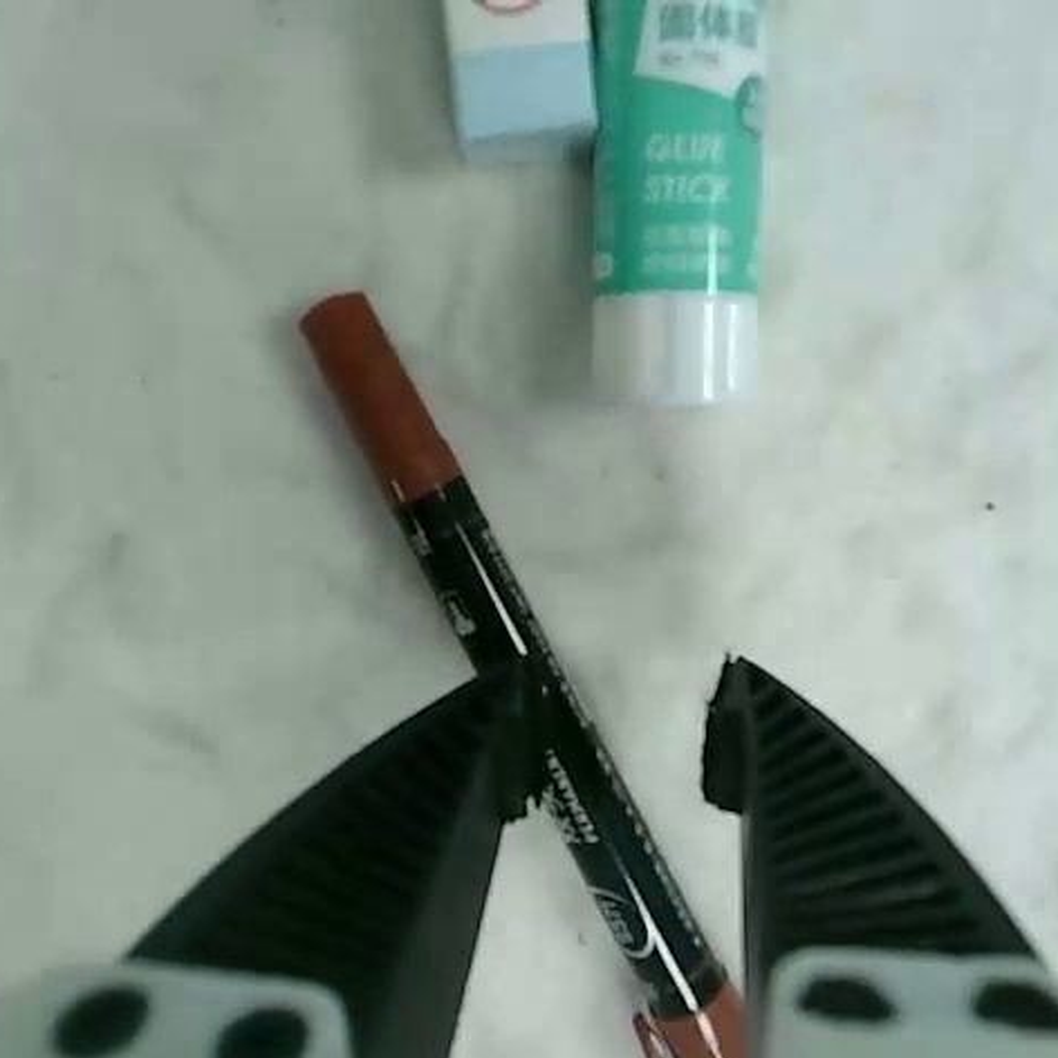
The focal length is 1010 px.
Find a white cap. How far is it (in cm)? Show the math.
Pixel: (675, 350)
Edge pixels: (595, 348), (756, 348)
Size in pixels = 756 - 595 = 161 px
Real size ≈ 1.9 cm
Depth = focal length · real size / size in pixels = 1010 · 1.9 / 161 = 11.9 cm
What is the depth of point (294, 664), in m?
0.132
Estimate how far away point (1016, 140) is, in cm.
13.4
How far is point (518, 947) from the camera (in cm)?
14.0
